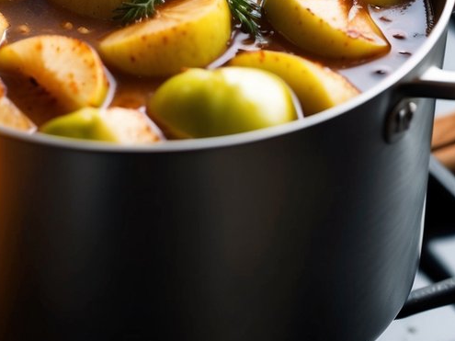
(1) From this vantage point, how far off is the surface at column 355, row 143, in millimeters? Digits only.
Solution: 737
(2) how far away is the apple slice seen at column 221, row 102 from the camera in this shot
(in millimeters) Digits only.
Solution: 760
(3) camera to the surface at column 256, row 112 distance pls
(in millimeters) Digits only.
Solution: 757
